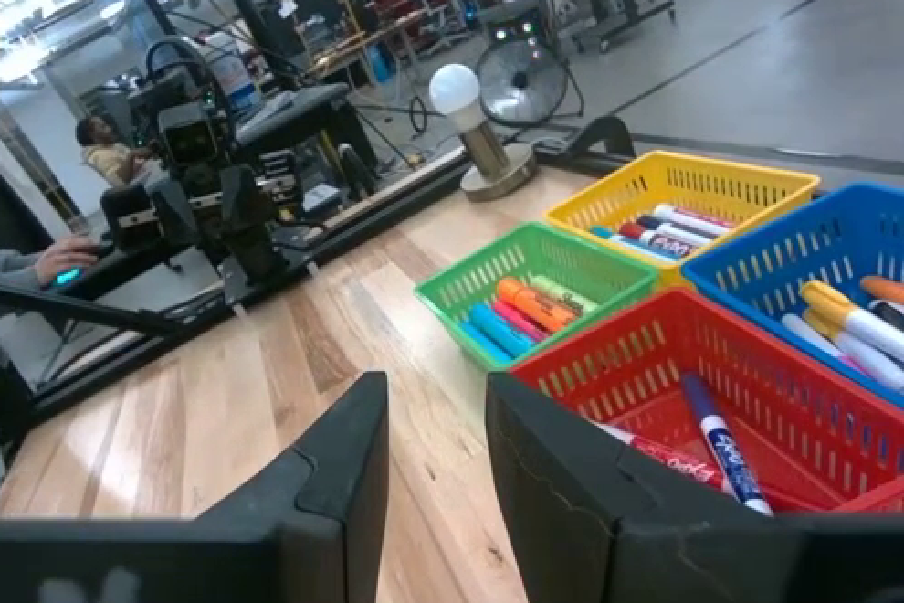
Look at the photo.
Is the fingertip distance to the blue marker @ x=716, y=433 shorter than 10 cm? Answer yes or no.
no
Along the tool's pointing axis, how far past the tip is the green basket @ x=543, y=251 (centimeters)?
Estimated 34 cm.
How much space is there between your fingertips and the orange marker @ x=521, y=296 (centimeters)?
Around 33 cm, I'd say.
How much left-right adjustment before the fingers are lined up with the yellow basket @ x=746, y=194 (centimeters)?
24 cm right, roughly.
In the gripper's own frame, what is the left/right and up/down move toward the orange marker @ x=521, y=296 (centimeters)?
Move the gripper 9 cm right and 10 cm down.
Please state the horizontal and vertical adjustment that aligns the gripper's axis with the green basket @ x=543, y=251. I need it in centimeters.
Aligning the claw with the green basket @ x=543, y=251 in the end effector's frame takes 11 cm right and 8 cm down.
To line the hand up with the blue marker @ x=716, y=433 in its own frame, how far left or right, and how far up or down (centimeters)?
The in-plane displacement from the gripper axis to the blue marker @ x=716, y=433 amounts to 15 cm right and 11 cm down.
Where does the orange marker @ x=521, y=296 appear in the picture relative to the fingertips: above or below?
The orange marker @ x=521, y=296 appears above the fingertips in the picture.
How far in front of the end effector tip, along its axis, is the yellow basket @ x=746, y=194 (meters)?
It's 0.30 m.
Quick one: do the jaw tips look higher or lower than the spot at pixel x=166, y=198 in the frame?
In the frame, the jaw tips appear lower than the spot at pixel x=166, y=198.
